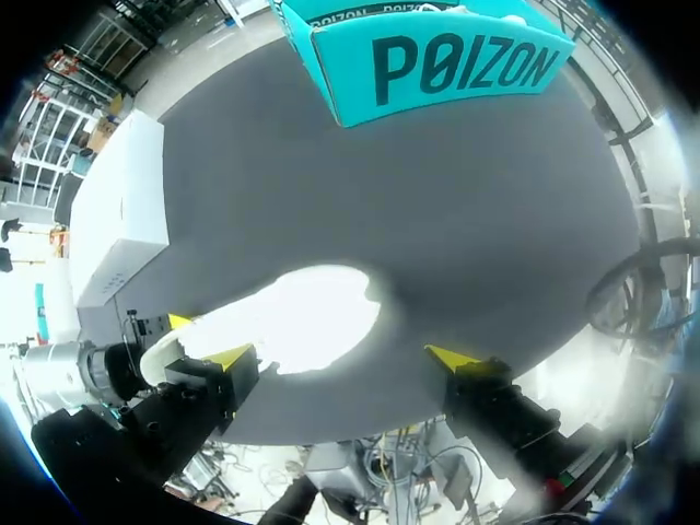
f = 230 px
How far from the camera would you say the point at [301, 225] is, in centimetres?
26.7 centimetres from the camera.

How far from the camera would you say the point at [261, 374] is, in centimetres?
27.1 centimetres from the camera.

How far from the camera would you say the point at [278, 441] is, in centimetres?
26.9 centimetres from the camera.

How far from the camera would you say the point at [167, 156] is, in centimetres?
31.1 centimetres from the camera.

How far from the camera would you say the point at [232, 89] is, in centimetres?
29.4 centimetres from the camera.

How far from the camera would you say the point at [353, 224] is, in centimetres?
25.8 centimetres from the camera.

